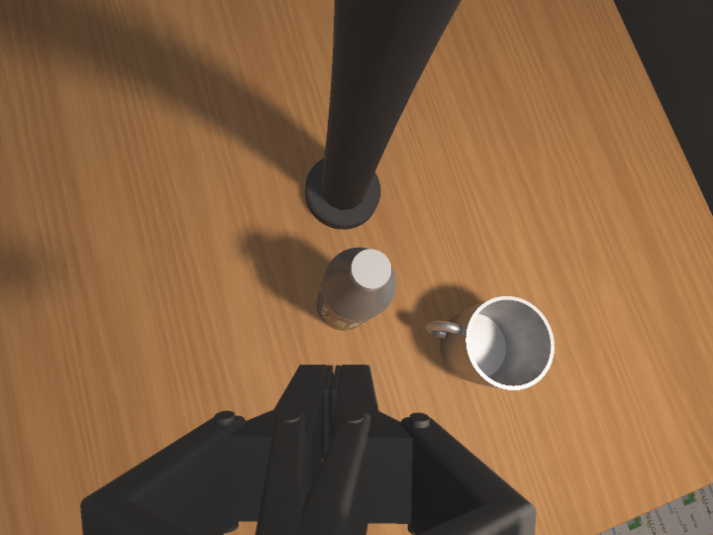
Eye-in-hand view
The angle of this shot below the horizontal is 76°.
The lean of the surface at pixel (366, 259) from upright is 90°.
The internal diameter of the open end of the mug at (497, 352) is 8.4 cm.
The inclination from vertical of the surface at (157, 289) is 90°.
